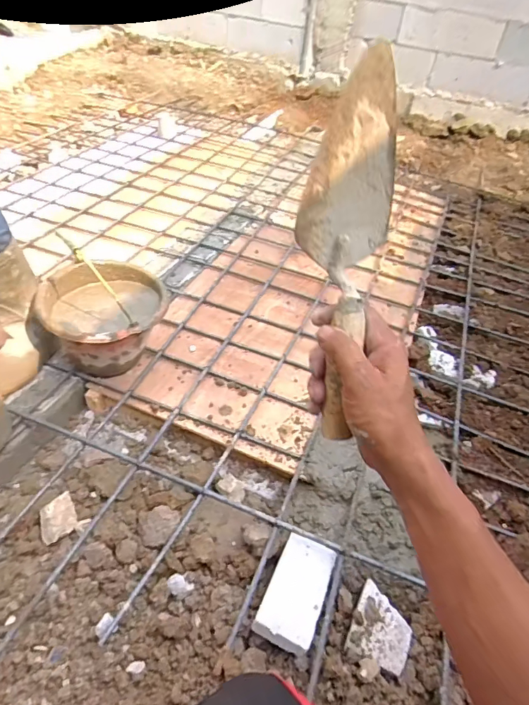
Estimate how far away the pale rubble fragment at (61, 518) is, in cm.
89.1
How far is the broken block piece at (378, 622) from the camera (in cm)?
79.5
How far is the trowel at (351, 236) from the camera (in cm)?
37.0
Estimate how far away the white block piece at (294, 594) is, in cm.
81.6
